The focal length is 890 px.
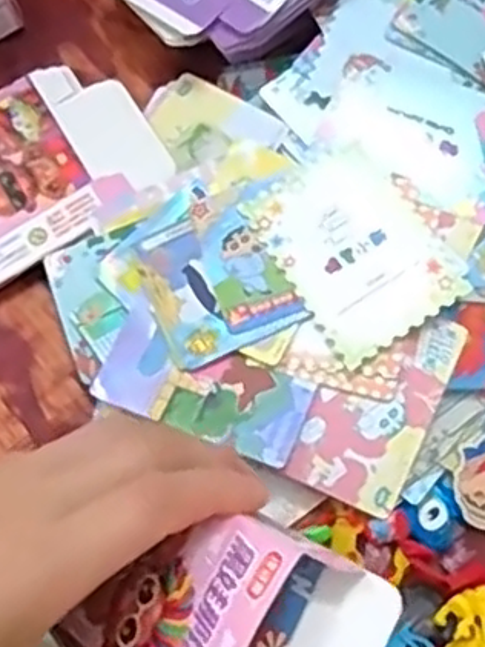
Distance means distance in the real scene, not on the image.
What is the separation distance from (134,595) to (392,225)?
18.2 cm

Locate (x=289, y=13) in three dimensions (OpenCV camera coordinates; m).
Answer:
(0.022, -0.142, 0.406)

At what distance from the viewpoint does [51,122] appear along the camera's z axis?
42.2 cm

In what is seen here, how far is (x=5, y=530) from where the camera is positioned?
28.1cm

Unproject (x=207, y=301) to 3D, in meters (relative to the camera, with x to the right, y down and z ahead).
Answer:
(-0.014, -0.009, 0.380)

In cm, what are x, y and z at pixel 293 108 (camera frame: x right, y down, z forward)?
(2.5, -10.0, 41.0)

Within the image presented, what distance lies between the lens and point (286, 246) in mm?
380

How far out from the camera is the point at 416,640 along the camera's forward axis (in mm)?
344

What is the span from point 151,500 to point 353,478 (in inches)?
4.13

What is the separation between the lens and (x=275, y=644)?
297 mm

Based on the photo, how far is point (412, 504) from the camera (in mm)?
359

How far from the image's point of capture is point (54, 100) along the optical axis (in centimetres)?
42.5

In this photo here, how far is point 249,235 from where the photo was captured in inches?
15.11

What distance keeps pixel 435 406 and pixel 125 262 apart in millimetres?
147

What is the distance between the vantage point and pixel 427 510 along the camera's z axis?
0.361 metres

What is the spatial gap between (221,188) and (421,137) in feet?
0.302

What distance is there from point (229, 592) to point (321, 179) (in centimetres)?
18.3
